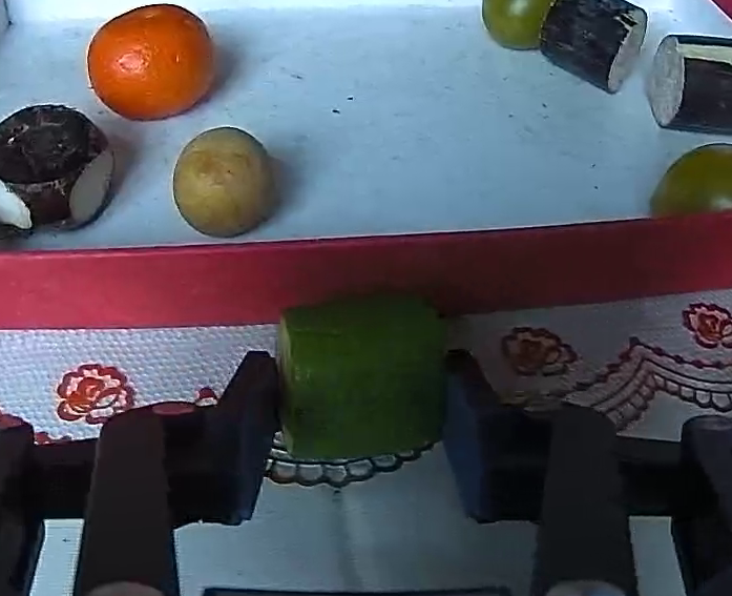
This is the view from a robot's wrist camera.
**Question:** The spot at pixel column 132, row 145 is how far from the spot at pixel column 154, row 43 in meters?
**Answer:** 0.034 meters

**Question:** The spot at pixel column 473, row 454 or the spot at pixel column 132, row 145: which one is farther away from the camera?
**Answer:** the spot at pixel column 132, row 145

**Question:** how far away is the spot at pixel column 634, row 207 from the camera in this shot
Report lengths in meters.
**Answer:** 0.228 meters

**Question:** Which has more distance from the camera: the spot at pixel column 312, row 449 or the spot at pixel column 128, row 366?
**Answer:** the spot at pixel column 128, row 366

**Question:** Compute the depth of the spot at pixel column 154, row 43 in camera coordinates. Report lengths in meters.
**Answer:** 0.235 meters

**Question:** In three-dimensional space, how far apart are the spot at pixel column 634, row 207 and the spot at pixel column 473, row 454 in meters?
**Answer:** 0.143 meters

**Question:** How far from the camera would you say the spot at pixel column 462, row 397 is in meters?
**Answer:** 0.124 meters

